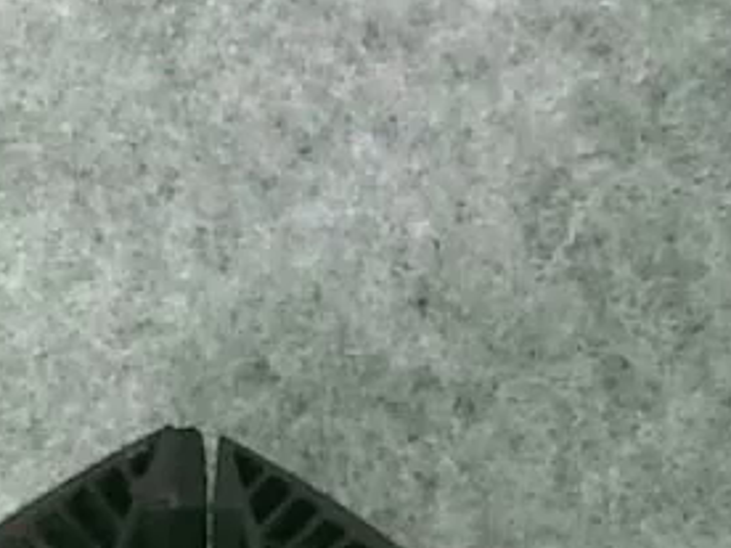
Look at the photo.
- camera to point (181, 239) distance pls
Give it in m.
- I'd say 0.140 metres.
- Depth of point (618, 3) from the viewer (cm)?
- The depth is 14.7 centimetres.
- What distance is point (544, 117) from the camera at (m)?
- Maybe 0.145 metres.
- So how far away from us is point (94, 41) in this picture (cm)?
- Somewhere near 14.2 centimetres.
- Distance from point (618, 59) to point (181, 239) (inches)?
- Approximately 2.2 inches.
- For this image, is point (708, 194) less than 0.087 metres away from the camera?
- nope
